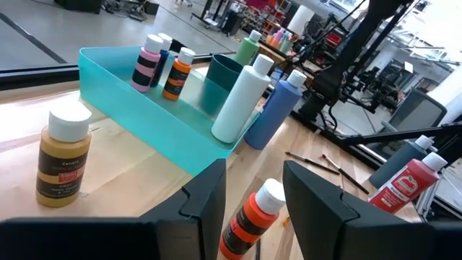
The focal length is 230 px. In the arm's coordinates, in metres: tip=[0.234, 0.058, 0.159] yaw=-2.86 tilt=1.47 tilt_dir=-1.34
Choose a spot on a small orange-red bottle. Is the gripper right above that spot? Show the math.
Small orange-red bottle: at (249, 219)
Spot straight below the gripper: below the picture
Offset right in the picture: about 0.060 m
Offset up in the picture: about 0.081 m
Picture right, in the arm's axes = (cos(yaw), sin(yaw)) = (cos(-2.86), sin(-2.86)) = (-0.961, -0.278)
Picture up, in the arm's axes = (-sin(yaw), cos(yaw)) = (0.278, -0.961)
Move = offset right * picture right + offset up * picture up = 0.060 * (-0.961, -0.278) + 0.081 * (0.278, -0.961) = (-0.035, -0.095) m
New position = tip + move = (0.234, 0.058) + (-0.035, -0.095) = (0.199, -0.037) m
Distance to move = sqrt((-0.035)^2 + (-0.095)^2) = 0.101 m
Lined up (within 0.02 m)? 0.101 >= 0.02, so no
